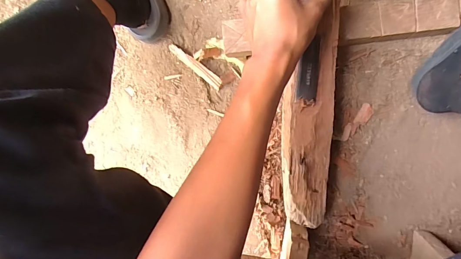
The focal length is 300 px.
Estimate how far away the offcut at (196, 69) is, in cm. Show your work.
Endpoints: (169, 44), (220, 86)
True size: about 11.5 cm
Apparent size = sqrt((220 - 169)^2 + (86 - 44)^2) = 66 px
Distance = focal length * true size / apparent size = 300 * 11.5 / 66 = 52.3 cm
